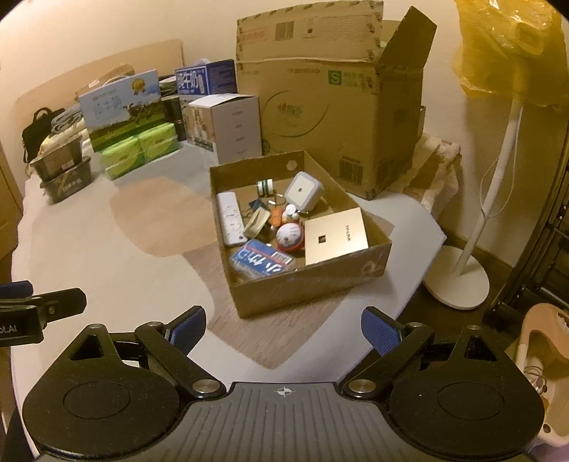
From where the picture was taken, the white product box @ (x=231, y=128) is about 56.9 centimetres away.
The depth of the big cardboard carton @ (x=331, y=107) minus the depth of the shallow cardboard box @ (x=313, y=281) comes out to 13.1 centimetres.
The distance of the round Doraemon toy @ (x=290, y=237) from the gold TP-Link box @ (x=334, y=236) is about 6.4 centimetres.
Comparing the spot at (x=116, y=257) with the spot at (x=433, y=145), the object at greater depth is the spot at (x=433, y=145).
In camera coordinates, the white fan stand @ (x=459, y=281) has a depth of 87.6 centimetres.
